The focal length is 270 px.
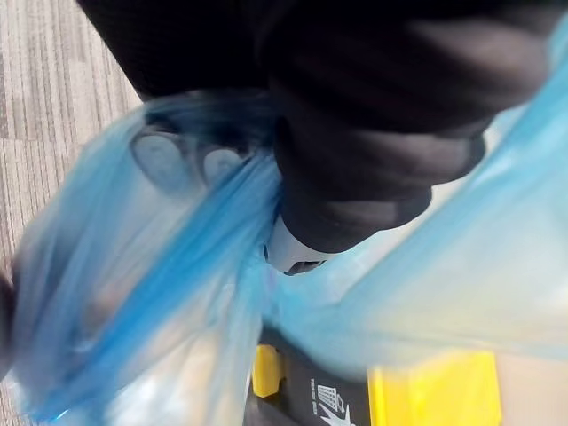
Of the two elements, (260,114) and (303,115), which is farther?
(260,114)

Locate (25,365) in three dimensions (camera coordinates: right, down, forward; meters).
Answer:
(-0.125, 0.068, 0.124)

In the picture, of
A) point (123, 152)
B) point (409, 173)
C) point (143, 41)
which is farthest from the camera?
point (123, 152)

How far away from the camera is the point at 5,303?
0.13 meters

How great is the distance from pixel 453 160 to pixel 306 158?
0.04 metres

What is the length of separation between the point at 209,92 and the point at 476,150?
9.5 cm

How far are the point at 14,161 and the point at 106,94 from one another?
209 millimetres

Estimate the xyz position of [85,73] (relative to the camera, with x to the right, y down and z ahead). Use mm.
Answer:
(-412, -297, 538)

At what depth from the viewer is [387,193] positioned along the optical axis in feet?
0.23

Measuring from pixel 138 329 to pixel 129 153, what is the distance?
86 mm

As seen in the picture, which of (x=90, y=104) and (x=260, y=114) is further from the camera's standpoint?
(x=90, y=104)

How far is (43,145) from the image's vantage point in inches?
19.23

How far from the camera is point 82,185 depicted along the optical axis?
0.13m

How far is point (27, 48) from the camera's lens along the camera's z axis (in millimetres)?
484

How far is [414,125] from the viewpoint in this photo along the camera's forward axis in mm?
54

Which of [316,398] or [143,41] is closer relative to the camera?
[143,41]

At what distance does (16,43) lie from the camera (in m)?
0.47

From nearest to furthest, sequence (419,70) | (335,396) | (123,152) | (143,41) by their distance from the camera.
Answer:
(419,70) → (143,41) → (123,152) → (335,396)

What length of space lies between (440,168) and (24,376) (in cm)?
18.3

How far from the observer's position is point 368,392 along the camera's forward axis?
13.46 inches

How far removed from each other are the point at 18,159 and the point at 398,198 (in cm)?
64.8

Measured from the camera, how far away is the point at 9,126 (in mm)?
462

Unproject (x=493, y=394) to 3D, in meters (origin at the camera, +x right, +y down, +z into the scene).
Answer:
(0.370, 0.315, 0.485)
